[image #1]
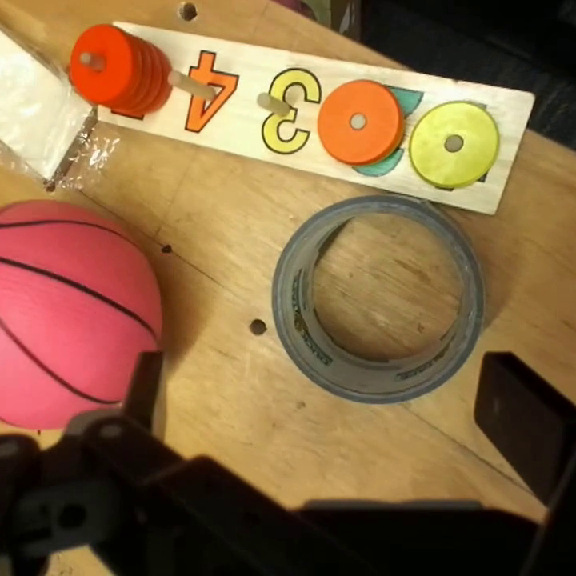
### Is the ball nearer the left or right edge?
left

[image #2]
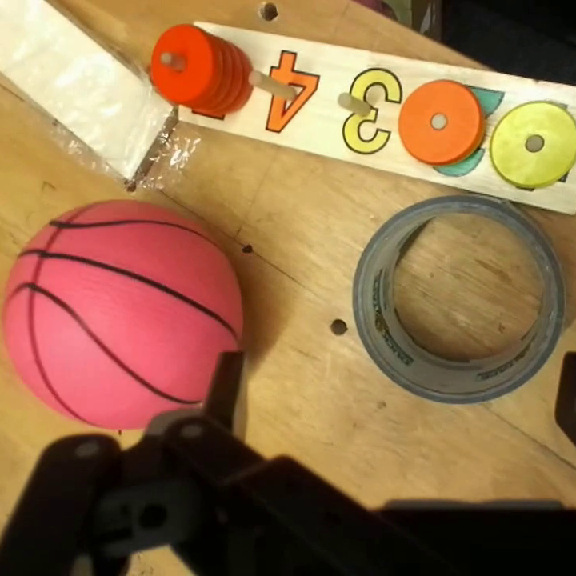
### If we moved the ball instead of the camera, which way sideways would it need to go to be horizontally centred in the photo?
right

